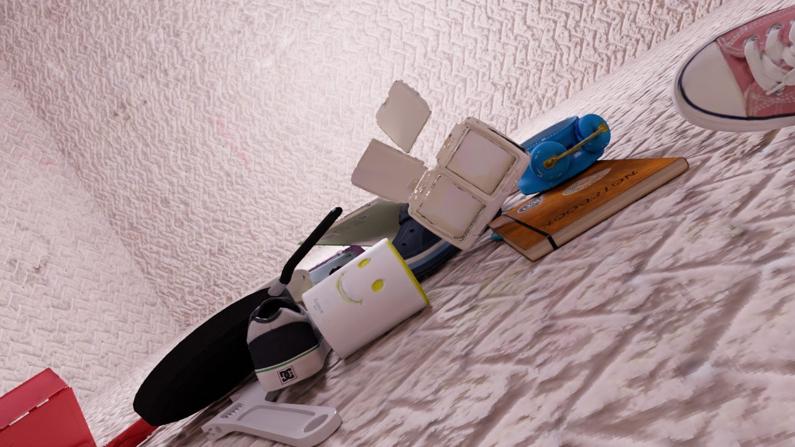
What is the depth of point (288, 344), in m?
0.594
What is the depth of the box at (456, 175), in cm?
67.1
